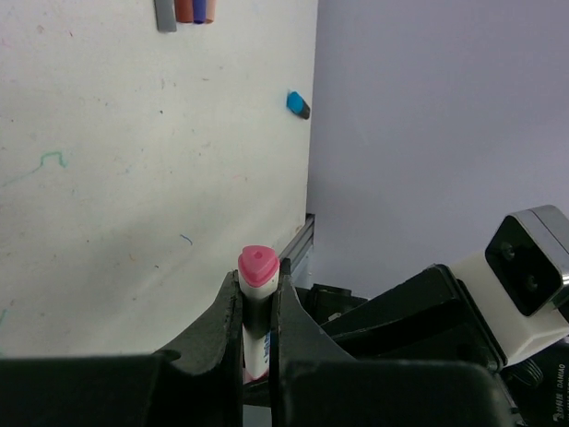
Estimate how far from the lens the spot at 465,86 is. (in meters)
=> 0.640
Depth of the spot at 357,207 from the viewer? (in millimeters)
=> 776
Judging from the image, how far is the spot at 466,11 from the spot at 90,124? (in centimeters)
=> 64.9
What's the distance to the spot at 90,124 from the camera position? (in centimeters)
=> 21.1
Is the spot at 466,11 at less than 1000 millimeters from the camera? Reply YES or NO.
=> YES
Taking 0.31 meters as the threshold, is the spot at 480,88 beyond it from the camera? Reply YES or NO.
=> YES
